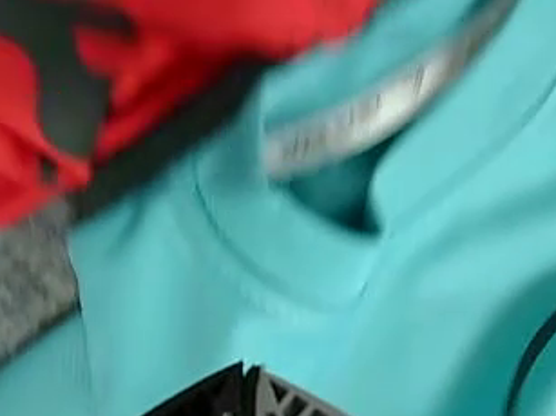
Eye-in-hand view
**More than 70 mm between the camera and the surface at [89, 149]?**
yep

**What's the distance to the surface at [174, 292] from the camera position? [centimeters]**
18.5 cm

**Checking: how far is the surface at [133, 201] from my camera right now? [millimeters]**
190 mm

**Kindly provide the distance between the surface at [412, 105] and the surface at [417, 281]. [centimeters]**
4.3 cm

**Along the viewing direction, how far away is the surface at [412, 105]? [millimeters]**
190 mm

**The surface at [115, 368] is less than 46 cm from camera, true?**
yep

